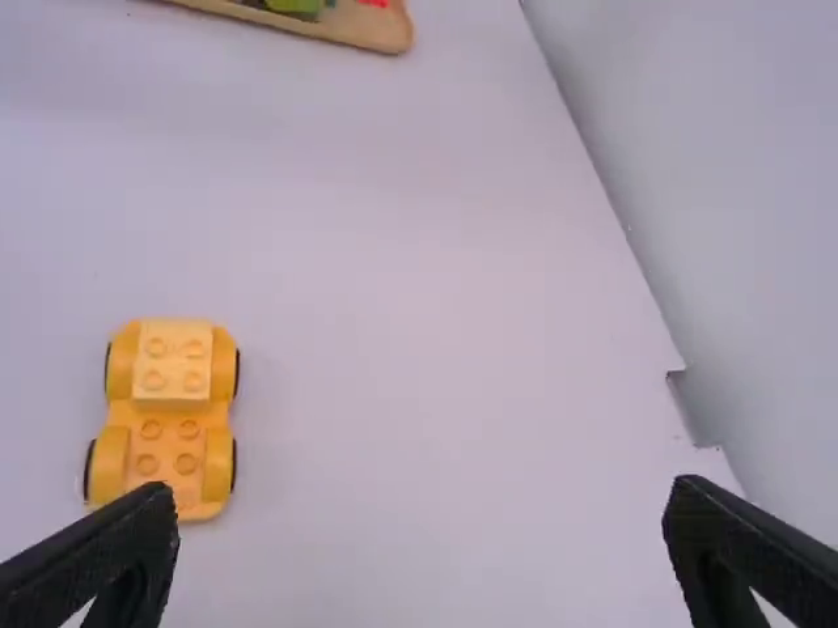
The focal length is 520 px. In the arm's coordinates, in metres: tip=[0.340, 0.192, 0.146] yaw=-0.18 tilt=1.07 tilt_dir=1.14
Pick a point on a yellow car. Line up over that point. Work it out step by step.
Yellow car: at (170, 366)
Going straight down, the gripper lands at: (262, 590)
Offset right in the picture ~ -0.060 m
Offset up in the picture ~ 0.085 m
Picture right, in the arm's axes = (cos(yaw), sin(yaw)) = (cos(-0.18), sin(-0.18)) = (0.984, -0.179)
Picture up, in the arm's axes = (-sin(yaw), cos(yaw)) = (0.179, 0.984)
Move = offset right * picture right + offset up * picture up = -0.060 * (0.984, -0.179) + 0.085 * (0.179, 0.984) = (-0.044, 0.094) m
Target = tip + move = (0.340, 0.192) + (-0.044, 0.094) = (0.296, 0.286) m
Length of the move = sqrt((-0.044)**2 + 0.094**2) = 0.104 m
Lined up already (within 0.02 m)? 0.104 >= 0.02, so no
